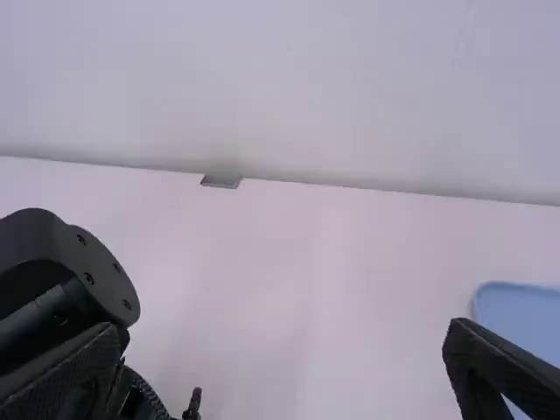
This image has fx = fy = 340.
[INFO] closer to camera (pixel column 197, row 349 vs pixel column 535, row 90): pixel column 197, row 349
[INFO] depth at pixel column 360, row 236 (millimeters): 456
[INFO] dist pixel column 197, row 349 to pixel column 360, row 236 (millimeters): 244
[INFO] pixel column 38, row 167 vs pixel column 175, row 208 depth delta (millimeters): 107
